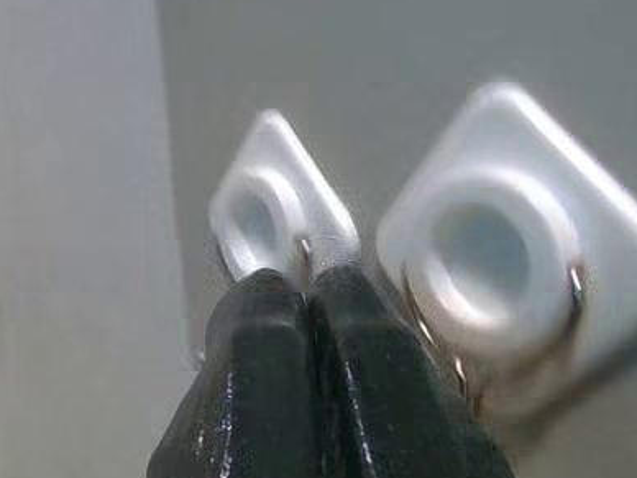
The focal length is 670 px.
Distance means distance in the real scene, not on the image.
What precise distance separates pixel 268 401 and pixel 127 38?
161mm

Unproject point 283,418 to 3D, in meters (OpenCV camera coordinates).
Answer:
(-0.004, 0.017, 0.064)

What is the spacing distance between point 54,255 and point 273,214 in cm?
16.7

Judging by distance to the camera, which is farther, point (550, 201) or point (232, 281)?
point (232, 281)

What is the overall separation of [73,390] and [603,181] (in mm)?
249

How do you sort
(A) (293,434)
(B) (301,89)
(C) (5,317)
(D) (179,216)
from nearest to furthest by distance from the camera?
(A) (293,434) → (B) (301,89) → (D) (179,216) → (C) (5,317)

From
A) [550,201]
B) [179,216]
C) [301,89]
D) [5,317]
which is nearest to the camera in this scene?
[550,201]

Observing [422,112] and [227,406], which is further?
[422,112]

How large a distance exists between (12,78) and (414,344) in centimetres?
26.3

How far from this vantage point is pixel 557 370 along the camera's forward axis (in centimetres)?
10.0

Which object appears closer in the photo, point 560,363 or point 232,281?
point 560,363

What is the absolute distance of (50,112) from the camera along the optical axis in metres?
0.26

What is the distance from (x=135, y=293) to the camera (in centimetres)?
21.7

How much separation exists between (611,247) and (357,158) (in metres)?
0.05

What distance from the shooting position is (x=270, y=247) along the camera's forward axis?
0.483 feet

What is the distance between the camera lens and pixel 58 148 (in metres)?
0.25

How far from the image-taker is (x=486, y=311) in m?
0.10

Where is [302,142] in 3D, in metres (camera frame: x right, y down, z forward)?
(-0.004, -0.021, 0.143)

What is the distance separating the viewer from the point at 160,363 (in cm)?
21.1

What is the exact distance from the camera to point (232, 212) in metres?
0.15

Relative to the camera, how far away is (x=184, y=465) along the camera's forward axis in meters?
0.06

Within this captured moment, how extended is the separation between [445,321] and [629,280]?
0.090 ft

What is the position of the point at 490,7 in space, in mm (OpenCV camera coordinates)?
(26, -35, 105)
